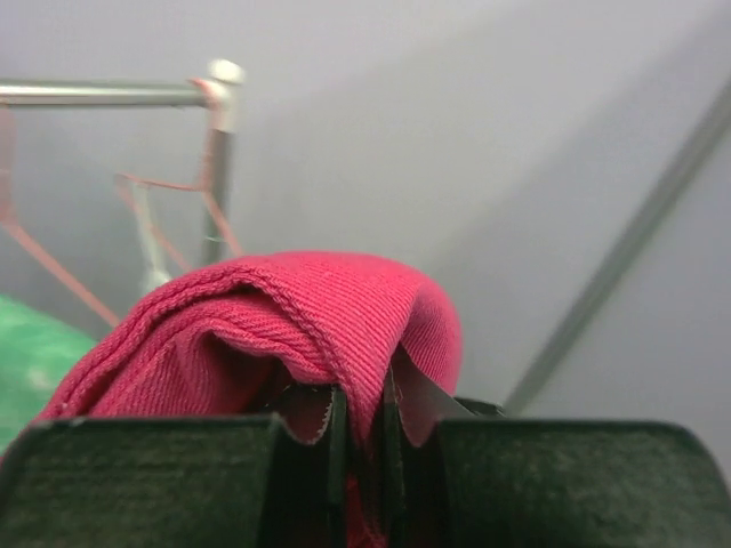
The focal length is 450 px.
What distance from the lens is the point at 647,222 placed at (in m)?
0.689

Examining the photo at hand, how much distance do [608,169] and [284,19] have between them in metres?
0.494

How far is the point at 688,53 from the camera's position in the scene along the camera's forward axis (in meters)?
0.567

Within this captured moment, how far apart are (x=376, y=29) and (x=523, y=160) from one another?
273mm

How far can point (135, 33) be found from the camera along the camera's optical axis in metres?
0.527

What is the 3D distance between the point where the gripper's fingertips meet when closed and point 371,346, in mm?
52

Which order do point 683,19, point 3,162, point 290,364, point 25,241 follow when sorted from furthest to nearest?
point 25,241 → point 3,162 → point 683,19 → point 290,364

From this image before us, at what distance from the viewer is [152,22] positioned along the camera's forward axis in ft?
1.708

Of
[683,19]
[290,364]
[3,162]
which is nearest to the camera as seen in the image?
[290,364]

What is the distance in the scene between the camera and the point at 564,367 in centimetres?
82.6

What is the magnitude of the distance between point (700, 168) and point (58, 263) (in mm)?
992

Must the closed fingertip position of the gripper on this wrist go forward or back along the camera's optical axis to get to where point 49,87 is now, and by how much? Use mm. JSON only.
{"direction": "forward", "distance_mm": 173}

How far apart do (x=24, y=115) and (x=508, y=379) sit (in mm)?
926

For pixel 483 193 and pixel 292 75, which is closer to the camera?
pixel 292 75

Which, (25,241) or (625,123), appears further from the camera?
(25,241)

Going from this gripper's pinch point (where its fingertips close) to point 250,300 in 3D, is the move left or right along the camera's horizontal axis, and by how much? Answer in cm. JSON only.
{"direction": "left", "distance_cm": 2.4}

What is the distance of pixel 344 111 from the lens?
0.593m

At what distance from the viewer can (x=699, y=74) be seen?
22.97 inches

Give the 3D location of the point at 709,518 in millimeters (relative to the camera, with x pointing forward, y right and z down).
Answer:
(29, 23, 16)

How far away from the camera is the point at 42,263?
711 millimetres

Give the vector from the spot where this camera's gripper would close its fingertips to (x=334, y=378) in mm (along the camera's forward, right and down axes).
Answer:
(-55, -6, 1)

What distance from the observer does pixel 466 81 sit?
576mm

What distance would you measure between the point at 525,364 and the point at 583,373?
0.145m

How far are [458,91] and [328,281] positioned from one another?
21.77 inches

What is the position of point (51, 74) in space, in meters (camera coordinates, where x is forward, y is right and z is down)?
(0.548, -0.394, -0.253)

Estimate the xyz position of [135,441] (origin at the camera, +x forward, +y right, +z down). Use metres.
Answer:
(0.033, -0.017, 0.012)
